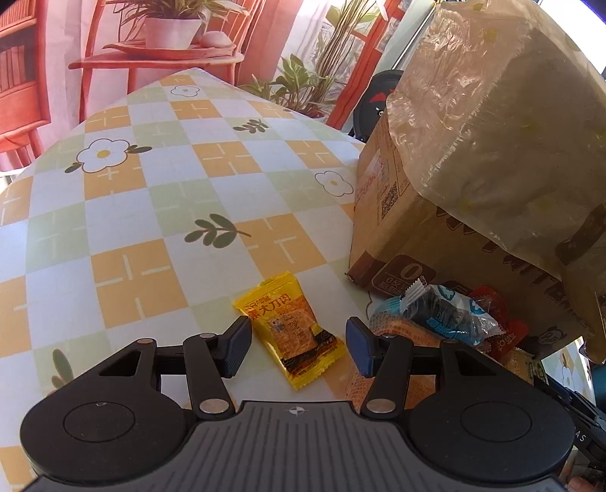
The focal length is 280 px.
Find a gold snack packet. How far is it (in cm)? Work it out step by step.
Position in the image: (278, 310)
Endpoints: (259, 284), (323, 371)
Apparent size = √((323 − 259)² + (371 − 284)²) = 108 px
True size ≈ 6.8 cm
Depth = focal length × true size ÷ apparent size = 280 × 6.8 ÷ 108 = 17.6 cm
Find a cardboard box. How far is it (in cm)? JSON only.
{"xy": [405, 238], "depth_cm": 16.9}
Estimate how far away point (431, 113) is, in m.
0.148
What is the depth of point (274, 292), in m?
0.175
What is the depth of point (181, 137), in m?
0.261
